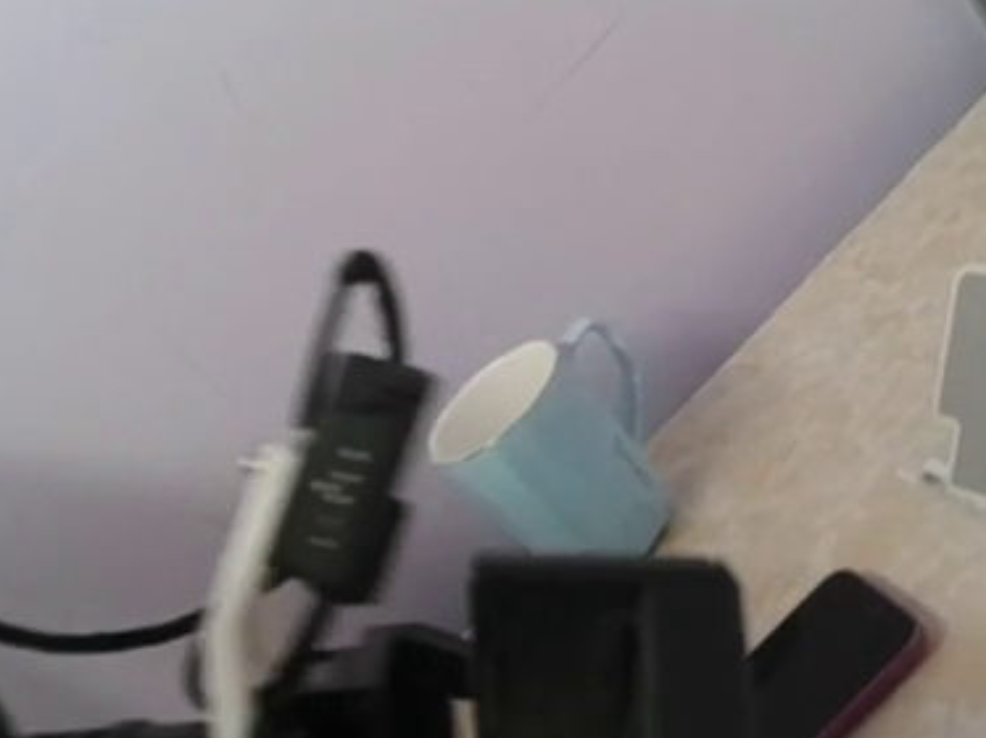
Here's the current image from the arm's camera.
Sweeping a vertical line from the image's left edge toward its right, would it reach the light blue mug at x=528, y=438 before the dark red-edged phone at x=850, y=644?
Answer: yes
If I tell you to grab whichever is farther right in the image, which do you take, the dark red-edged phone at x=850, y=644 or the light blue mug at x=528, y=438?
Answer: the dark red-edged phone
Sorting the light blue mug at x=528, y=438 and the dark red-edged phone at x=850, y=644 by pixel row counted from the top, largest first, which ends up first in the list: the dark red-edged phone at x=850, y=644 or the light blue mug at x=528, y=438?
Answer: the dark red-edged phone
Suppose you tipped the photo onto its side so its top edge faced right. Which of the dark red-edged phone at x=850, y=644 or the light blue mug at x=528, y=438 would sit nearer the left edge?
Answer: the dark red-edged phone
